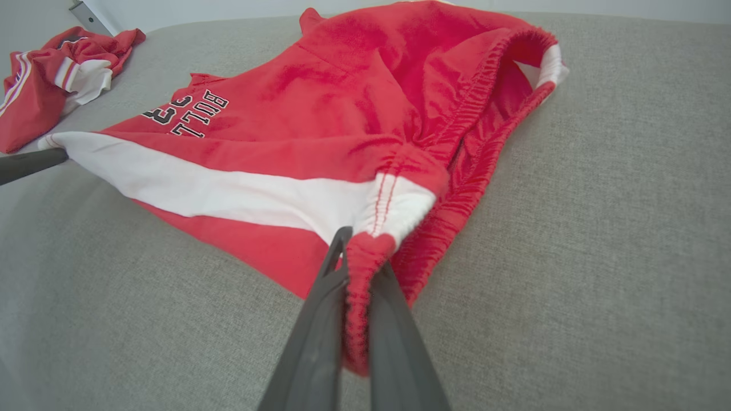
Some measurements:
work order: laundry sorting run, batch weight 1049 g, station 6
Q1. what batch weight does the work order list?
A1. 1049 g

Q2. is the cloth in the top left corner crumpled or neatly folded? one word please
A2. crumpled

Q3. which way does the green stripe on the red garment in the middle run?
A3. the wide stripe on that garment is white, not green.

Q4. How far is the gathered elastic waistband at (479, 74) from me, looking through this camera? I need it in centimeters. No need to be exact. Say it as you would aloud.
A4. fifteen centimetres

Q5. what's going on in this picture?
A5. dark gripper fingers are holding the edge of a red and white garment on a grey surface, with another red and white piece of clothing at the upper left.

